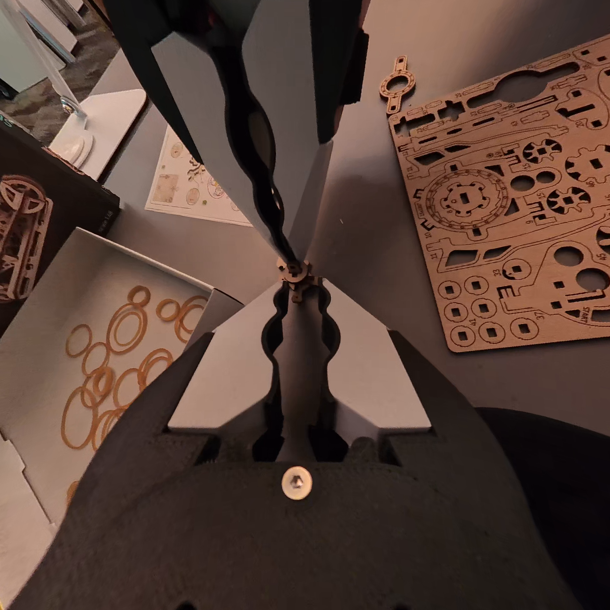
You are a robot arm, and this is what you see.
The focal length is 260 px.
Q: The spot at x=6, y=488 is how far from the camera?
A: 175 mm, roughly.
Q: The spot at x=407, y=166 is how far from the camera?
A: 163 mm, roughly.
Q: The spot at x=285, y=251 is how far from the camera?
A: 141 mm, roughly.
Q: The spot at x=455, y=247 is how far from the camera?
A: 138 mm, roughly.
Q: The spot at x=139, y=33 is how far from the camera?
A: 93 mm, roughly.
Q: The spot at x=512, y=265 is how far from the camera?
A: 126 mm, roughly.
